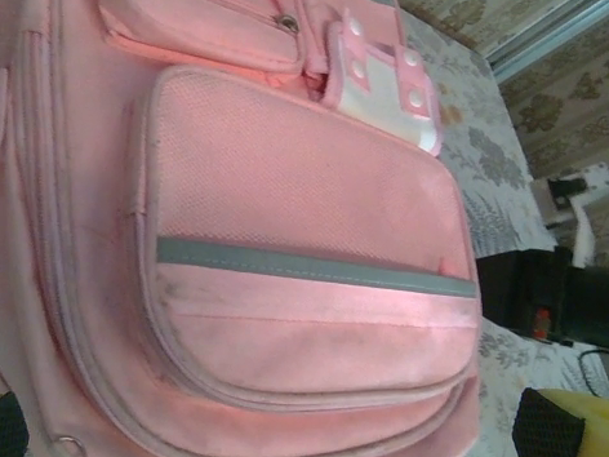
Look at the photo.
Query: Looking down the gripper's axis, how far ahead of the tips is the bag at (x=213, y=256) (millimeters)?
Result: 101 mm
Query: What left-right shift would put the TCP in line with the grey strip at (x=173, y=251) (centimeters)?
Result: left 3.4 cm
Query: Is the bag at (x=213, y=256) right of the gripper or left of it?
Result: left
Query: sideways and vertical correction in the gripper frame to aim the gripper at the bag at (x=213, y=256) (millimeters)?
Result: left 20 mm, then down 21 mm
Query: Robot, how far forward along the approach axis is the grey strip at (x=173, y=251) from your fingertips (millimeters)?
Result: 96 mm
